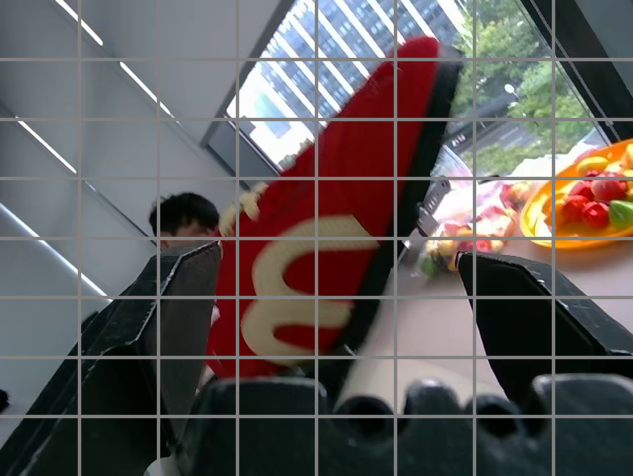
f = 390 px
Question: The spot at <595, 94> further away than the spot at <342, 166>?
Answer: yes

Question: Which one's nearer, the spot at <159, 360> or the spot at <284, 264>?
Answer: spot at <159, 360>

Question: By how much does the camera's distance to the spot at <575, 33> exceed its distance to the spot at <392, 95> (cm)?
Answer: 53.3

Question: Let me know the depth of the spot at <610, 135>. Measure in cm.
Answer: 71.7

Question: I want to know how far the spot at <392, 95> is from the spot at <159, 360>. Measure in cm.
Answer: 10.1

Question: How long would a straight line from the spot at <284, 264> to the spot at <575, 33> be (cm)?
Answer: 77.2

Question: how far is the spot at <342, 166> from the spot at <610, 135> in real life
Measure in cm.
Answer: 81.2

